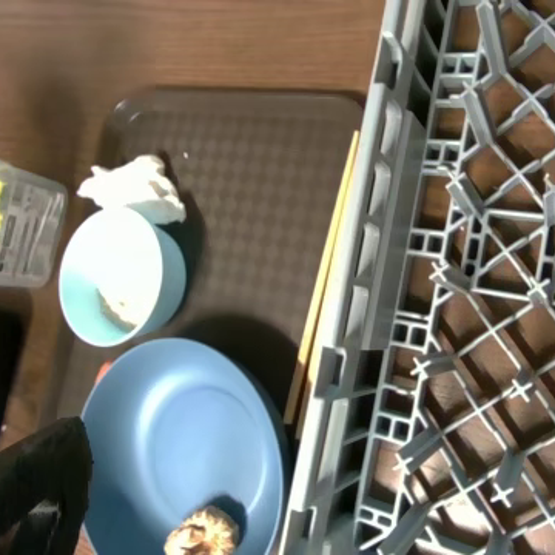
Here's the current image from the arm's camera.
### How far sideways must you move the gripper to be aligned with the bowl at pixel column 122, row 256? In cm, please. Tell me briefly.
Close to 21.1cm to the left.

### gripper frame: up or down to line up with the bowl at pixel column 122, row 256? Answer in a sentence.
Move down.

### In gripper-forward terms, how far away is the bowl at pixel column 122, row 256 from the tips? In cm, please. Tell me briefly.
Still 35.2cm.

